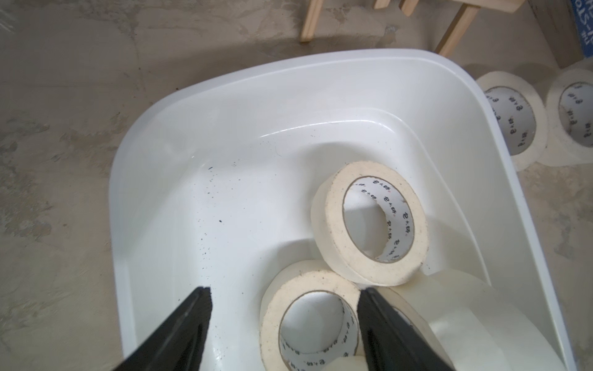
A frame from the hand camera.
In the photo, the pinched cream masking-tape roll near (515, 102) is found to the right of the gripper.
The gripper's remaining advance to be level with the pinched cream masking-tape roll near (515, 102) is 21 centimetres.
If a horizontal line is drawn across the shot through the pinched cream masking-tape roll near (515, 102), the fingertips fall below it.
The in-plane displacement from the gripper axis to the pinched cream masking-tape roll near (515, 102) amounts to 29 centimetres to the right and 5 centimetres up.
